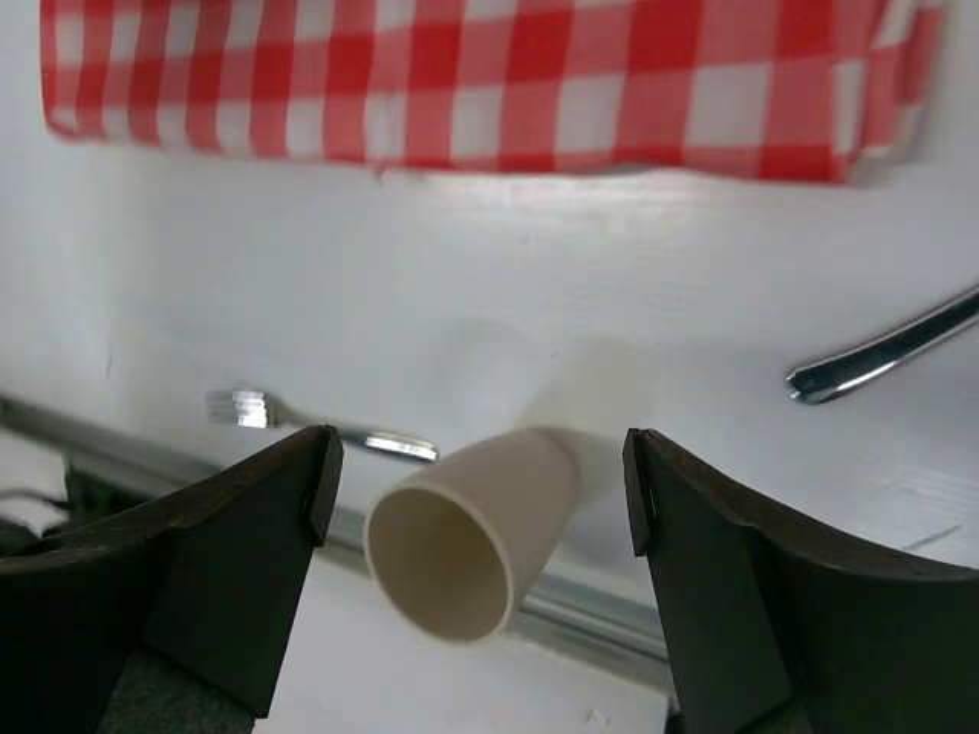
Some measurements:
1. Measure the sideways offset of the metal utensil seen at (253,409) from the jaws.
184 mm to the left
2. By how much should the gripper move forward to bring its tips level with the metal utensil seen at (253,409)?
182 mm
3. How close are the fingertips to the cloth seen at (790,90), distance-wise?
176 mm
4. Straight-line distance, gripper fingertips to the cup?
175 mm
